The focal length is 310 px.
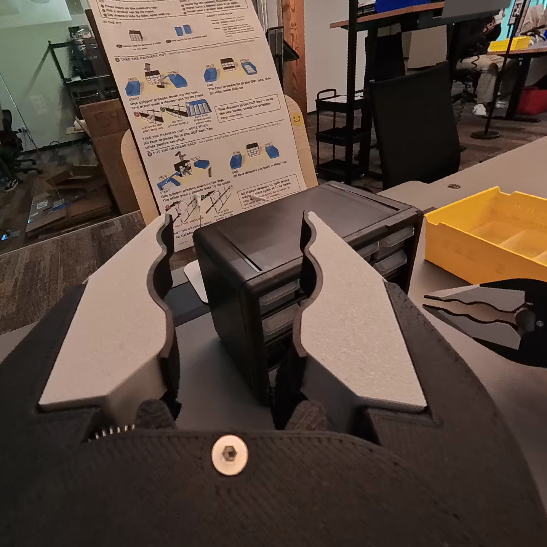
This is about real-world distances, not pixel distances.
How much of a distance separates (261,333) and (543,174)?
44.96 inches

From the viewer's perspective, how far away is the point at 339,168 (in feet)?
9.189

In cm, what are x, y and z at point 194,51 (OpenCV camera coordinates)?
(-13.5, -37.7, 46.8)

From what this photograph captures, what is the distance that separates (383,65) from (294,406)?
310.1 cm

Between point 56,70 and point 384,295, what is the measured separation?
6.152 m

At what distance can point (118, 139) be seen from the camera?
91.32 inches

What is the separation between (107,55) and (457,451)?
22.70 inches

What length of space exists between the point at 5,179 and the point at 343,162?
447.1 centimetres

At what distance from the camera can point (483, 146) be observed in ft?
10.482

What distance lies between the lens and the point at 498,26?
367.4 centimetres

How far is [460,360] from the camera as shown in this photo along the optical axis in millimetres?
77

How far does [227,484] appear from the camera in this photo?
0.050 meters

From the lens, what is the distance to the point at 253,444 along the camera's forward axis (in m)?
0.055

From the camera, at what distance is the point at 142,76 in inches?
17.19

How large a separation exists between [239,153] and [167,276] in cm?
47.4

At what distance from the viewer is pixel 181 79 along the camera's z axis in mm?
462

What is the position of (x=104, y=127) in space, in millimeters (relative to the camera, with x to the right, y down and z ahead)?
(-1367, -1186, 2215)

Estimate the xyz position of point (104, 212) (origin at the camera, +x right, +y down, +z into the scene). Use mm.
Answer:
(-1620, -587, 2698)
